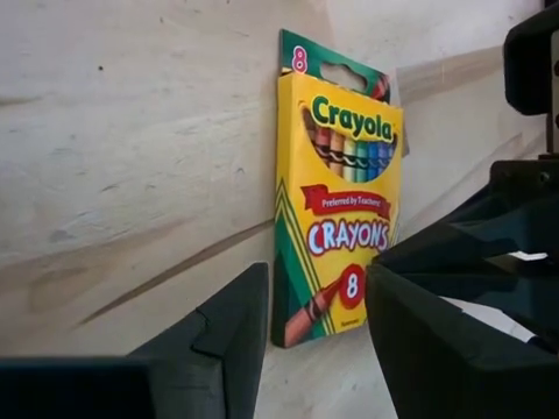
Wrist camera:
The spot at column 270, row 153 — depth? Measure in mm. Roughly is fine.
=> 138 millimeters
Not the pixel distance, the real one: how far is the spot at column 291, row 364 from the spot at column 270, row 153? Measure in mm. Roughly is fine.
=> 82 millimeters
Work out how far the spot at column 495, row 200 is from the camera's viewpoint. Measure in mm. Roughly is fine.
=> 167 millimeters
Kindly provide the distance between the spot at column 495, row 200 and the spot at column 113, row 186. Measure in mm. Roughly is fine.
=> 156 millimeters
what is distance of the spot at column 553, row 187 to the camera
Measure in mm. Roughly is fine.
=> 138 millimeters
am i right that the spot at column 291, row 364 is further from camera than the spot at column 113, row 186
(yes/no)
=> Yes
